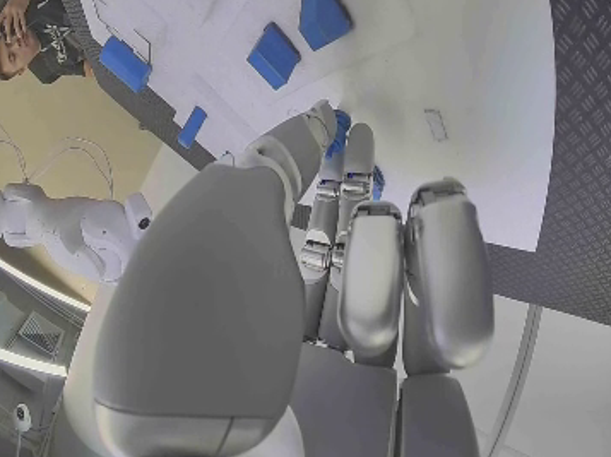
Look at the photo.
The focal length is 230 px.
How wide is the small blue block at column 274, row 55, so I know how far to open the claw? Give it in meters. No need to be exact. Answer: 0.02 meters
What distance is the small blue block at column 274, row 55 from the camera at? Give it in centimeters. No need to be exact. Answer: 11 centimeters
